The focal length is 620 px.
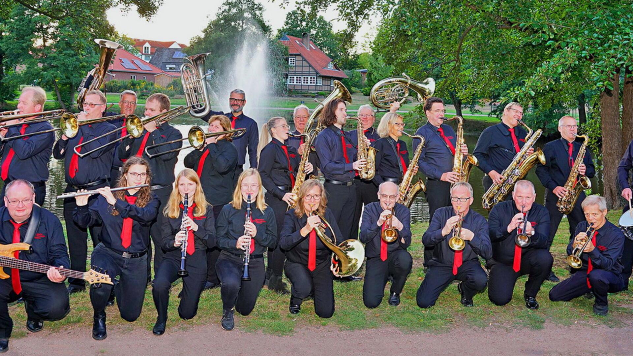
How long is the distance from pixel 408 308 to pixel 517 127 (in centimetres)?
279

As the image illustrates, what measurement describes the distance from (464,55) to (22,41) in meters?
34.0

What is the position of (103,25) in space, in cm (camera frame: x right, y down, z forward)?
(-536, -383, 1570)

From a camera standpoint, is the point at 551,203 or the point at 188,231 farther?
the point at 551,203

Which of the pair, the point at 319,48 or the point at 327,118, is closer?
the point at 327,118

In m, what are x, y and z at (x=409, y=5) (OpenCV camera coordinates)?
(1.44, -2.67, 9.71)

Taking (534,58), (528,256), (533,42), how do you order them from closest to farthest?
(528,256) → (533,42) → (534,58)

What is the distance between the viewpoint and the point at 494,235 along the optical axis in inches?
259

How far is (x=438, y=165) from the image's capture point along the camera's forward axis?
7316mm

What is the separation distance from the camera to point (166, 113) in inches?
262

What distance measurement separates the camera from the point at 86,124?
6410 millimetres

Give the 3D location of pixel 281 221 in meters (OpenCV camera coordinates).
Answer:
(-0.39, 0.48, 6.95)

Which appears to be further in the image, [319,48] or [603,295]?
[319,48]

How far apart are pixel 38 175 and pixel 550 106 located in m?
9.80

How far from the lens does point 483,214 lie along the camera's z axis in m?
15.0

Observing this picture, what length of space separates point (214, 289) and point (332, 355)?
6.51 feet

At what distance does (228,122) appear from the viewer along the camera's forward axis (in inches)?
267

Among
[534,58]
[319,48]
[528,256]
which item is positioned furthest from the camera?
[319,48]

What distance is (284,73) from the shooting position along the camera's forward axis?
54.2 m

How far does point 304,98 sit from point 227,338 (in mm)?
43945

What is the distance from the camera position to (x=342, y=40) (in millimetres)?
12500

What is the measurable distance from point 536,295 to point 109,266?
438 centimetres

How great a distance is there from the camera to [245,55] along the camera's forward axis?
43.0 metres
